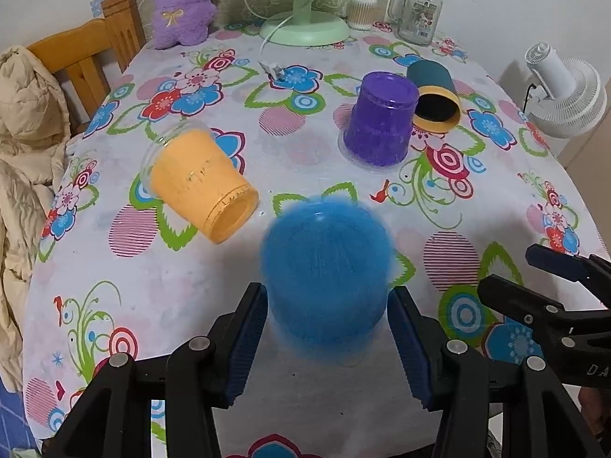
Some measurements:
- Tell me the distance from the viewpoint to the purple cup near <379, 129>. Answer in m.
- ~0.241m.
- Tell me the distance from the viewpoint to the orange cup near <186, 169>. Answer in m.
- ~0.186m.
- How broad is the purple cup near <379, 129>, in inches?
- ~2.2in.
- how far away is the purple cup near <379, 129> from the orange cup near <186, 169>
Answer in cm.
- ~16.4cm.
